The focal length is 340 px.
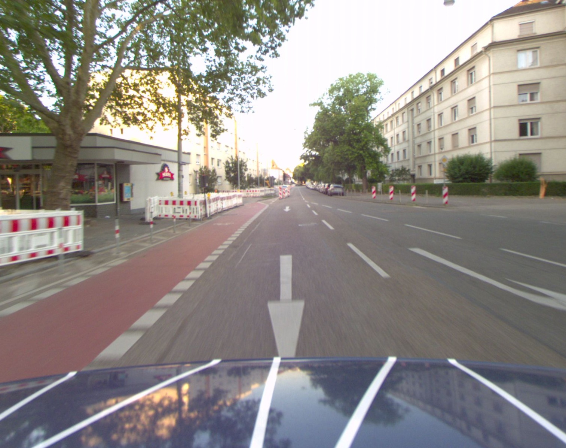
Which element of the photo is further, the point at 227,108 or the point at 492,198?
the point at 492,198

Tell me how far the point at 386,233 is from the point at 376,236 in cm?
55

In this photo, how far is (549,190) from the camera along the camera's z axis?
22.5 m

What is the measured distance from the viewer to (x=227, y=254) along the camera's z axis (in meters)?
8.83

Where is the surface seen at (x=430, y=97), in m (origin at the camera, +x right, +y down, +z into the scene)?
(19.51, -16.84, 44.06)

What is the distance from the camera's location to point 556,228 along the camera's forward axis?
10.9 meters

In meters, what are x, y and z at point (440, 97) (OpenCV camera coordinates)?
(19.46, -15.66, 40.98)

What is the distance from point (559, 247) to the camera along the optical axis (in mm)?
8189

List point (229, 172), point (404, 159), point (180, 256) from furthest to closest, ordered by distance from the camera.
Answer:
1. point (404, 159)
2. point (229, 172)
3. point (180, 256)

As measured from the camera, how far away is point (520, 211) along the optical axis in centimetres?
1652

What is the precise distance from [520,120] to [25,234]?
35.3 meters

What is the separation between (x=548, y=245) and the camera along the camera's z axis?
8471 millimetres

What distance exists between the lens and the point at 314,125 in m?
44.8

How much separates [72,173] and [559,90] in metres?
35.8

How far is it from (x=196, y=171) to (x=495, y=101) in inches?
1293

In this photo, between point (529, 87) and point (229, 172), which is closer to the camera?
point (529, 87)

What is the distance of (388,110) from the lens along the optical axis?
65.1 metres

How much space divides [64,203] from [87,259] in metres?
6.08

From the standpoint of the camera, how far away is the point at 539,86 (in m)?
28.3

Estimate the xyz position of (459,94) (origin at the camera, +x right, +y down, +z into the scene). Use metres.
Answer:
(19.01, -13.89, 35.69)

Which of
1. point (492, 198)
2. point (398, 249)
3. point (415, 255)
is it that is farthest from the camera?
point (492, 198)

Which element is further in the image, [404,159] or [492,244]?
[404,159]

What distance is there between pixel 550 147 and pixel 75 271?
3510cm
